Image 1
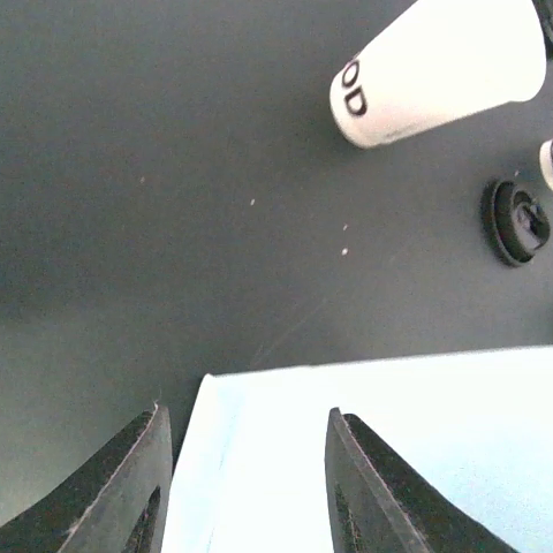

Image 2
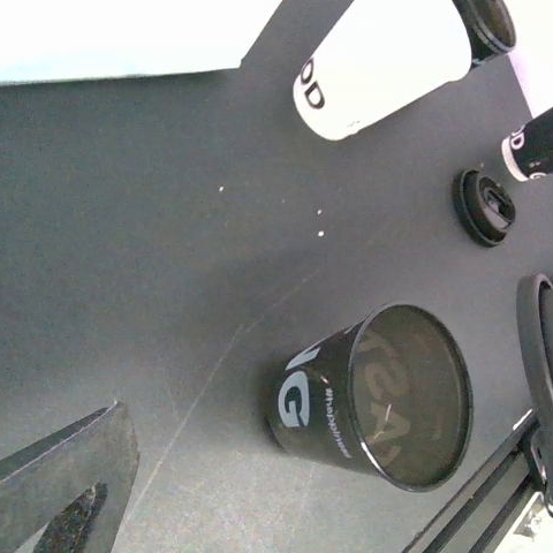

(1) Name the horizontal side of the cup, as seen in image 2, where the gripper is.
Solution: left
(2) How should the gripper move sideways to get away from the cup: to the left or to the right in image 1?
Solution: left
